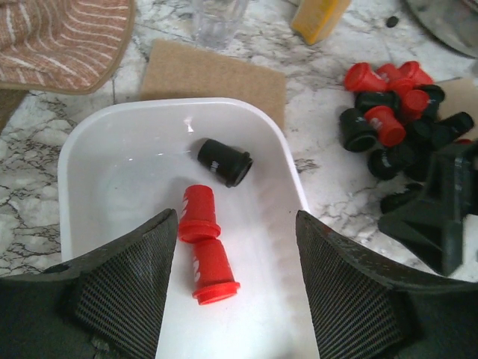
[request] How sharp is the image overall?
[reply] Somewhat soft and slightly blurry
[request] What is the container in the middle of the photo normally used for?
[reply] It is normally used for holding or storing things.
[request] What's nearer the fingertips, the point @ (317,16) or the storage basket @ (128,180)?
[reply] the storage basket
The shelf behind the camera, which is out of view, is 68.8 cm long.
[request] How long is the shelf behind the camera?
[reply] The shelf behind the camera is 68.8 cm long.
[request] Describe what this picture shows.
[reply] A white plastic bin on a marble-patterned surface holds two red and one black cup-shaped pieces, with a pile of similar pieces to the right and dark gripper fingers in the foreground.
